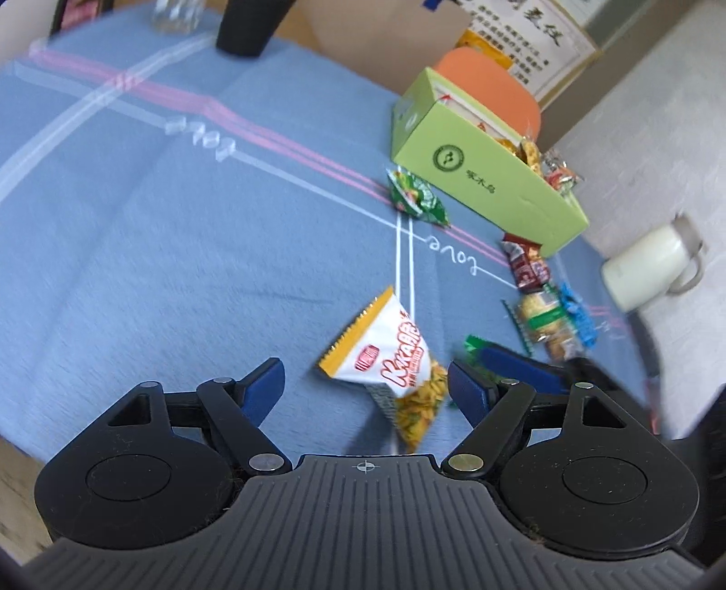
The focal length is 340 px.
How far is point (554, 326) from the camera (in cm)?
30.6
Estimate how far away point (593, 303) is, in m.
0.502
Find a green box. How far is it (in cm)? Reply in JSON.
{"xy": [439, 142], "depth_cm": 33.8}
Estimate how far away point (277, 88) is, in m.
0.326
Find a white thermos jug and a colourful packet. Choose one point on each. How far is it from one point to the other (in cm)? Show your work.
White thermos jug: pixel (649, 269), depth ≈ 53.7 cm
Colourful packet: pixel (381, 353), depth ≈ 18.2 cm
Difference in the image plane ≈ 59.6 cm
Depth difference = 53.7 - 18.2 = 35.5 cm
Distance = sqrt(difference in the image plane^2 + depth difference^2) = sqrt(59.6^2 + 35.5^2) = 69.4 cm
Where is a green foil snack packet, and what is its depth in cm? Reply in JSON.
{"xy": [412, 195], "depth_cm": 29.3}
